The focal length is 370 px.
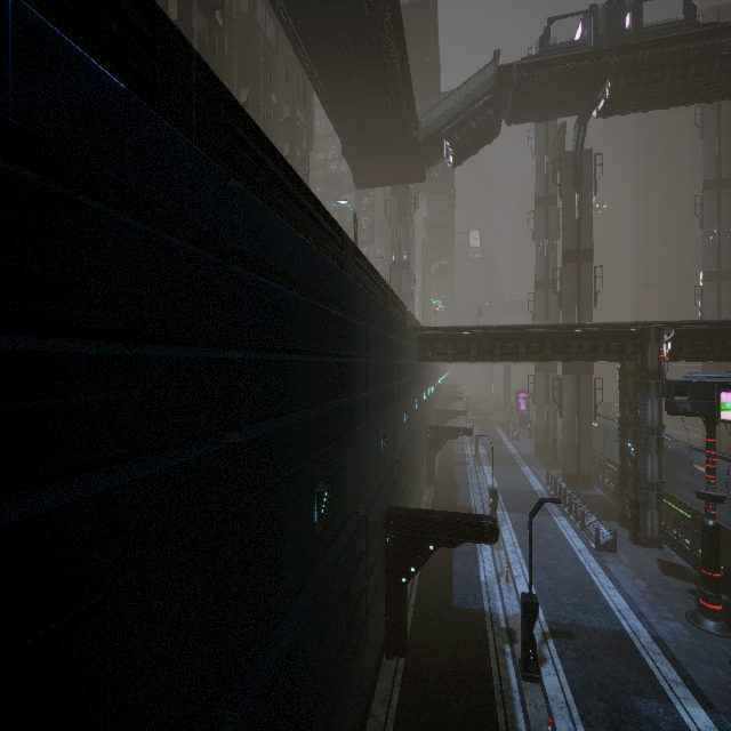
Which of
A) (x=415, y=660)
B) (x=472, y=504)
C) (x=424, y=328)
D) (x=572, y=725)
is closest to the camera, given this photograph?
(x=572, y=725)

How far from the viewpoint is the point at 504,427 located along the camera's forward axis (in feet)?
182

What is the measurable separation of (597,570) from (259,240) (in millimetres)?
21433

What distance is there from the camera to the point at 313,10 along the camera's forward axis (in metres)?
16.8

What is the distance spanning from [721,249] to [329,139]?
59811 millimetres

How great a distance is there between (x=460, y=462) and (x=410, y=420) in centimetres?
1880

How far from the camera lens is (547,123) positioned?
39.4 m

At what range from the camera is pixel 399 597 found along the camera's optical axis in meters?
12.4

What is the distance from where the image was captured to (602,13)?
81.3 feet

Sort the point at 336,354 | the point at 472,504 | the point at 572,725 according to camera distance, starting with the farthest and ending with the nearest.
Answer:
the point at 472,504 > the point at 572,725 > the point at 336,354

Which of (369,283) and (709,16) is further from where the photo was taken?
(709,16)

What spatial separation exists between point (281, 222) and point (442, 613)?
621 inches

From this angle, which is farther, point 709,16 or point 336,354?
point 709,16

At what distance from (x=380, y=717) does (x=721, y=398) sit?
14070 millimetres

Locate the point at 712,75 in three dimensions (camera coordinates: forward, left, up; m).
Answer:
(23.12, -21.93, 18.32)

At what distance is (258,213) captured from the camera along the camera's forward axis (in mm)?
4395

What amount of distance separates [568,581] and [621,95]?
30.3 meters

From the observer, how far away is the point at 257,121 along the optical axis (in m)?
23.2

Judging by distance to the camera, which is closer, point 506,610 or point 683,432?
point 506,610

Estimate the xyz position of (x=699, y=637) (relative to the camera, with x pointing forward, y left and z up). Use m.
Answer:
(13.25, -12.11, -9.88)

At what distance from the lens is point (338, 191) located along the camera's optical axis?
6706cm

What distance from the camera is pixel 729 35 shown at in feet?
72.8

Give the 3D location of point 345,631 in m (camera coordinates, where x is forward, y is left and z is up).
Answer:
(8.08, 0.44, -5.87)
